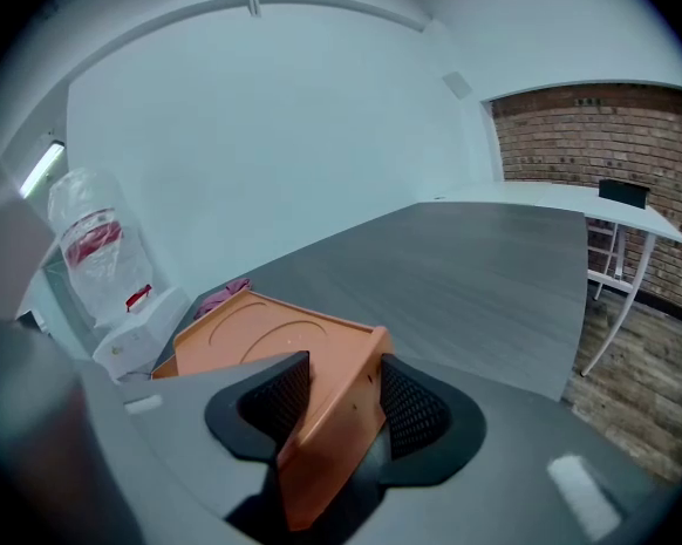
Input: How far from the camera would you say the point at [246, 311] is (millimetres)?
Output: 175 millimetres
Input: How far from the camera would you say the point at [424, 196] is (millimetres)?
Output: 889 millimetres
Input: How far from the camera would you say the point at [492, 252] is (millimetres)?
Output: 266 millimetres
